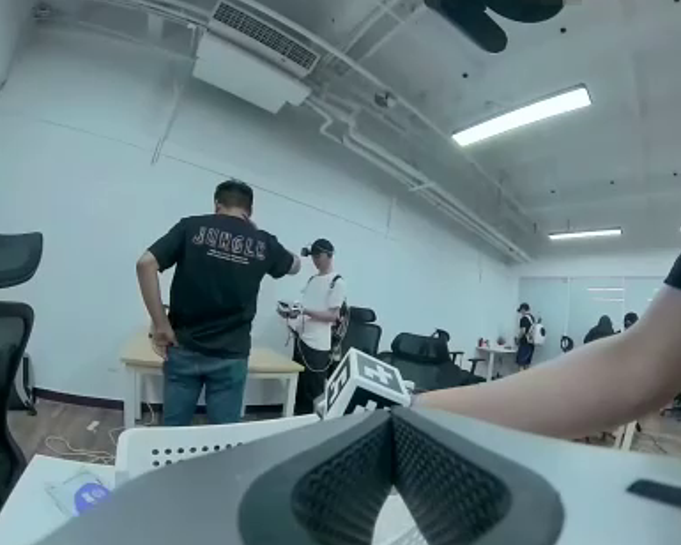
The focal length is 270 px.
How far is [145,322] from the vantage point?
2033mm

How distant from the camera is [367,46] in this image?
207.8cm

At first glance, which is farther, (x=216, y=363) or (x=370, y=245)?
(x=370, y=245)

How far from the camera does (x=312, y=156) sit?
285.8 centimetres

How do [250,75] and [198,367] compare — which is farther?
[250,75]

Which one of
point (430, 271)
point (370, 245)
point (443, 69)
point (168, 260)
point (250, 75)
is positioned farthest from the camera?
point (430, 271)

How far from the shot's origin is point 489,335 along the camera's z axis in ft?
15.372

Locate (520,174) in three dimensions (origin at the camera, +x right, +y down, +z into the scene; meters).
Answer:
(2.917, -1.672, 3.629)

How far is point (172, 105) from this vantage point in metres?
2.082

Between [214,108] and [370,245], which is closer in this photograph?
[214,108]

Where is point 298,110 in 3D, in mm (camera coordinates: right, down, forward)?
(-519, -1787, 2751)

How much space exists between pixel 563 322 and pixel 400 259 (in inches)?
140.93

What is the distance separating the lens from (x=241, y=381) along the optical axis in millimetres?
1147

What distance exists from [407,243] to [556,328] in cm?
350.0

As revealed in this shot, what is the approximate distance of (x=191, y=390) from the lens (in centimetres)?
107.5

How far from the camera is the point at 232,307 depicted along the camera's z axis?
3.673ft

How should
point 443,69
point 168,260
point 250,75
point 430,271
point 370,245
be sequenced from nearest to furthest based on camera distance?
point 168,260, point 250,75, point 443,69, point 370,245, point 430,271

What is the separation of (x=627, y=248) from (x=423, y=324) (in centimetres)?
428.8

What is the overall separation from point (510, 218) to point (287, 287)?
438.0 cm

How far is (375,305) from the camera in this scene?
3254mm

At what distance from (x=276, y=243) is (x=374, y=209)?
7.350 feet

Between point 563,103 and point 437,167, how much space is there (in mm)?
2160

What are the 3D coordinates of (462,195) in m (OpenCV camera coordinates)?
(1.848, -1.211, 3.739)
